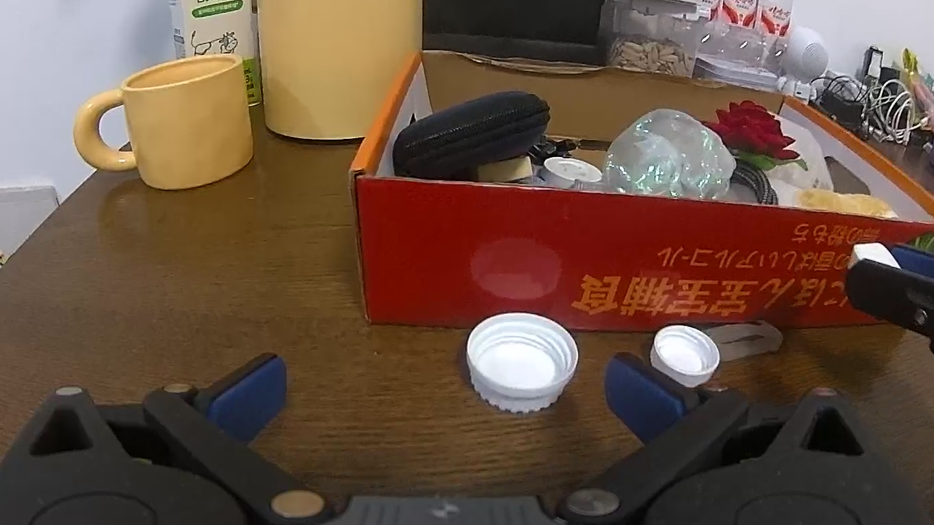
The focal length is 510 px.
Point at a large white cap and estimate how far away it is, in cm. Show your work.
Position in the image: (521, 369)
Edge pixels: (466, 362), (578, 362)
Size in the image = 578 − 466 = 112 px
Physical size ≈ 4.1 cm
Distance = focal length × physical size / size in the image = 510 × 4.1 / 112 = 18.7 cm
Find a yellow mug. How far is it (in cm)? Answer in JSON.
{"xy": [191, 120], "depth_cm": 29.9}
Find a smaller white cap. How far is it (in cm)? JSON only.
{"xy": [685, 355], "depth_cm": 18.7}
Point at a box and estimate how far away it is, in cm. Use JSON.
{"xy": [585, 281], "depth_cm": 19.4}
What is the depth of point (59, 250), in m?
0.251
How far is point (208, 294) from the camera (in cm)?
22.7
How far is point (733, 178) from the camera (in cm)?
24.4
